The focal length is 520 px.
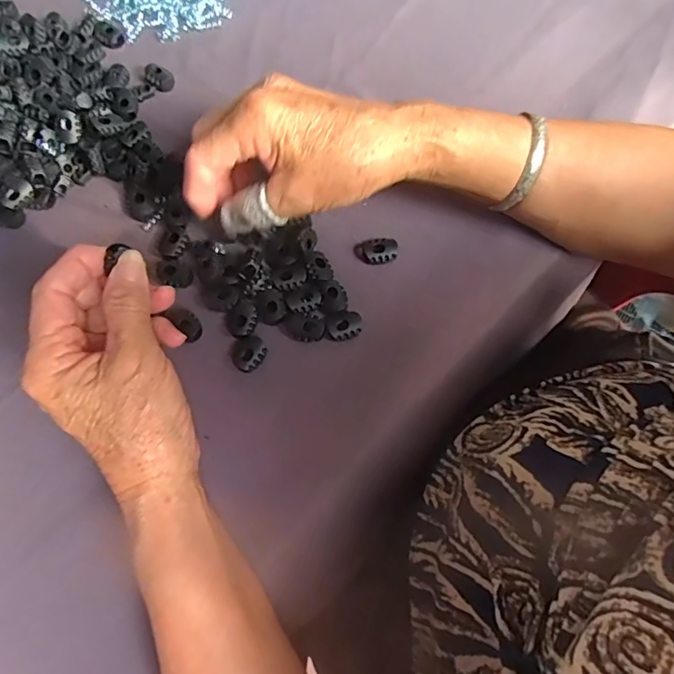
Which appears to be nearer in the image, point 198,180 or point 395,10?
point 198,180

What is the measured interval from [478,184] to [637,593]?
212mm

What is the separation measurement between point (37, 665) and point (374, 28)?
1.557ft

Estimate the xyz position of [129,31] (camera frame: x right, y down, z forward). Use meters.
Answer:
(-0.160, -0.236, 0.402)

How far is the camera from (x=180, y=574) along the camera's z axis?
0.240 meters

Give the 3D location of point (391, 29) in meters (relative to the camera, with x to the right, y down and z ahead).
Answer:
(0.043, -0.240, 0.406)

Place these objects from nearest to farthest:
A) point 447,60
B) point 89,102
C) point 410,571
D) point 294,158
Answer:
point 294,158 < point 410,571 < point 89,102 < point 447,60

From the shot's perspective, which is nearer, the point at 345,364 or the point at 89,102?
the point at 345,364

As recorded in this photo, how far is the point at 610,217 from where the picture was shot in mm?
296

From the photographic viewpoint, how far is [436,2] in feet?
1.353

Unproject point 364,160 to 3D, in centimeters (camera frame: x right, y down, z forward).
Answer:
(1.4, -9.3, 27.3)

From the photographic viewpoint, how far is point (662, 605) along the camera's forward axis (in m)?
0.185

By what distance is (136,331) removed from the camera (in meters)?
0.252

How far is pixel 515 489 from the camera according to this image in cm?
27.9

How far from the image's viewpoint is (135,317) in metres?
0.255

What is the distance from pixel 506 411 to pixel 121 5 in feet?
1.382

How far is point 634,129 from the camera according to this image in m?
0.298

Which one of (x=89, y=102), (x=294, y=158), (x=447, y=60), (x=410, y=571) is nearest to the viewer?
(x=294, y=158)

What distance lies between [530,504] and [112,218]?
31.5 cm

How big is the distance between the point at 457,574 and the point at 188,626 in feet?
0.460

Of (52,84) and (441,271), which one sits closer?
(441,271)

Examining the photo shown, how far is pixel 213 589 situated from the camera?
24.4 centimetres

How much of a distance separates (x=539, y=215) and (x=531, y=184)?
24 mm
